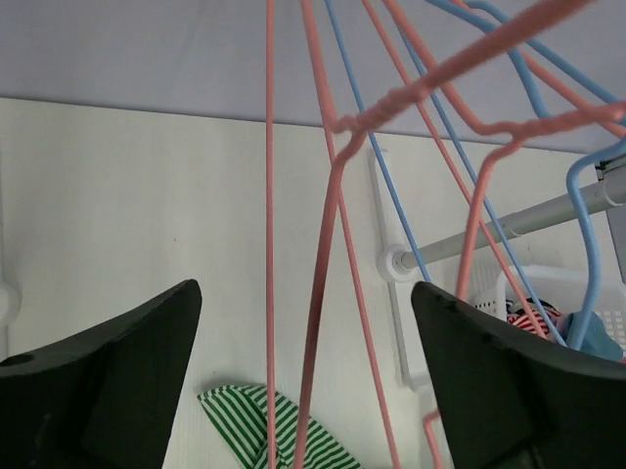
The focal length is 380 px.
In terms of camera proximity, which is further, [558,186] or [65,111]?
[558,186]

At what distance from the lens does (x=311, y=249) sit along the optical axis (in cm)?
56.2

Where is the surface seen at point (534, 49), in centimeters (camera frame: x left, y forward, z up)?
(-26.7, 45.7, 22.9)

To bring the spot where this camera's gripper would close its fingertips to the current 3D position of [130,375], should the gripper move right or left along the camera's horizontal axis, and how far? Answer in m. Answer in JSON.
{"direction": "left", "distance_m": 0.041}

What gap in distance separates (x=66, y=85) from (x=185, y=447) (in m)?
0.468

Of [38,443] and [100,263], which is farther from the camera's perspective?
[100,263]

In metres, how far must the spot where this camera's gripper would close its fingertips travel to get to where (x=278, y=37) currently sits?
0.360

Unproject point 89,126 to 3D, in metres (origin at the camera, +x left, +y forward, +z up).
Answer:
(0.301, 0.504, 0.149)

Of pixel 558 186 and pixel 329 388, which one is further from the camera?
pixel 558 186

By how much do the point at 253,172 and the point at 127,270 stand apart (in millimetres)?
217

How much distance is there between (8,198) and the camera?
0.456 metres

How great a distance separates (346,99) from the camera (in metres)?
0.547

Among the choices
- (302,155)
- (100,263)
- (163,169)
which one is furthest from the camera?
(302,155)

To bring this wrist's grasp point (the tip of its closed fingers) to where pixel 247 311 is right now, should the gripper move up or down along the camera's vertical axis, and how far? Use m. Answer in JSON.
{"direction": "down", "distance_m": 0.079}

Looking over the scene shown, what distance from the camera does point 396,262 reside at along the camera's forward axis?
22.13 inches

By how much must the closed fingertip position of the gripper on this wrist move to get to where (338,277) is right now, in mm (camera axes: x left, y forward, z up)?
(-38, 417, -38)

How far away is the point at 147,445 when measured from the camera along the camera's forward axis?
0.321 feet

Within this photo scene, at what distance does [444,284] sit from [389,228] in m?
0.136

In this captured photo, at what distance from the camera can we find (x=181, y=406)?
464 millimetres

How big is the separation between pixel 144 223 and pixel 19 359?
18.21 inches

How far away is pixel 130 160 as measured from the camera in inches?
20.11

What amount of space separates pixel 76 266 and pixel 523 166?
76.9 cm

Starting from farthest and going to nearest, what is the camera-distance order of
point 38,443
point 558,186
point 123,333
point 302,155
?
point 558,186
point 302,155
point 123,333
point 38,443

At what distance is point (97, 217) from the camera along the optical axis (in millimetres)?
483

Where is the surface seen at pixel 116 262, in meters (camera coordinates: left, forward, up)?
(0.249, 0.478, -0.031)

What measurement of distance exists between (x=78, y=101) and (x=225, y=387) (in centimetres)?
41.9

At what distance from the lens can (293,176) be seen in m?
0.580
